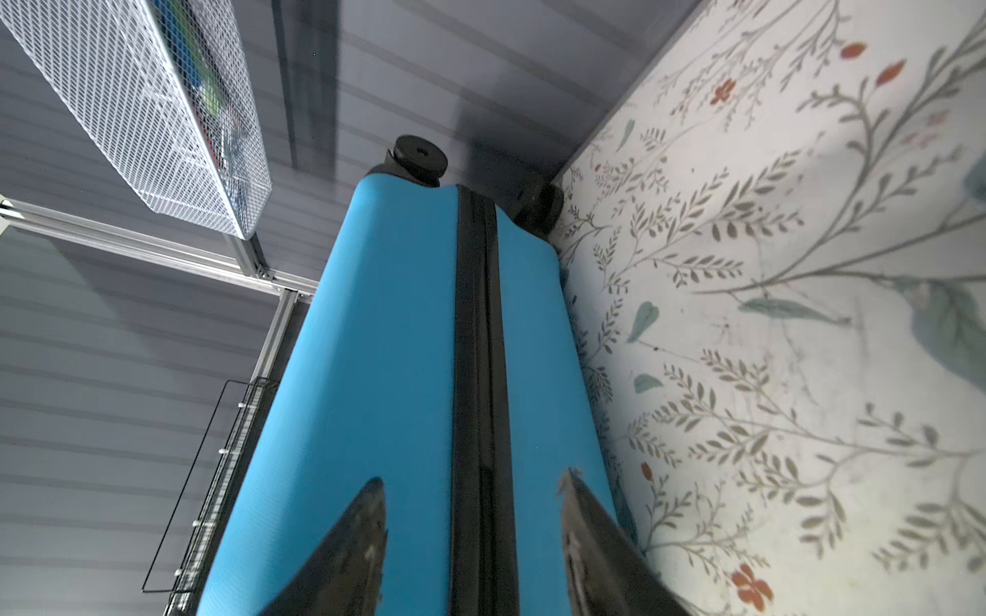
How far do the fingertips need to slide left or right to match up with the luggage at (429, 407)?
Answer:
That's 2.2 cm to the left.
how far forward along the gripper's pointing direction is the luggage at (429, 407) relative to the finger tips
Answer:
Something like 7.7 cm.
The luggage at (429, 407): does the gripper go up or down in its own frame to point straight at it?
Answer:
Move down.
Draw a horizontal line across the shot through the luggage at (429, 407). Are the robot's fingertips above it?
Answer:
No.
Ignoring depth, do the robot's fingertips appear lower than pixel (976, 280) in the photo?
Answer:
Yes.
